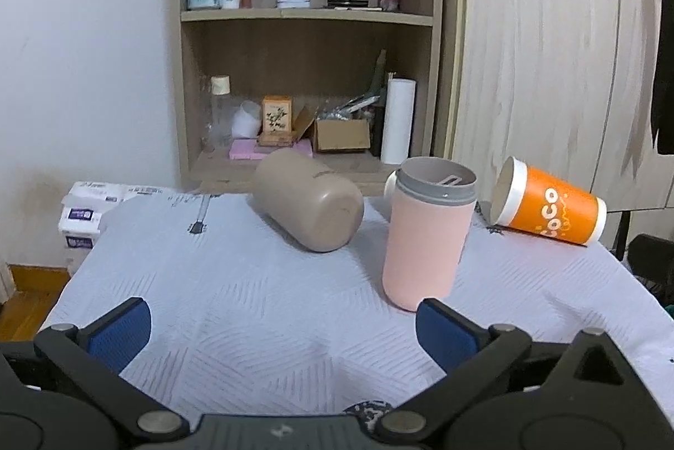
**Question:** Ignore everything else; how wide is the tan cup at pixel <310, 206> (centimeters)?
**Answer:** That'd be about 7.3 centimeters.

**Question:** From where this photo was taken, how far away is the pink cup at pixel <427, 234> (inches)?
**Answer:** Roughly 10.9 inches.

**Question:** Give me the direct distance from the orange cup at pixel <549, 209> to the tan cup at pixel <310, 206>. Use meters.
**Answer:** 0.269 meters or so.

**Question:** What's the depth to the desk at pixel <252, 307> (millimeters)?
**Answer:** Approximately 323 millimeters.

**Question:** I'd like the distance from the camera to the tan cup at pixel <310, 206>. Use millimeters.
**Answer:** The tan cup at pixel <310, 206> sits about 366 millimeters away.

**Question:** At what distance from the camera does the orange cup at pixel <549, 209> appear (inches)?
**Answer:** The camera is 15.1 inches from the orange cup at pixel <549, 209>.

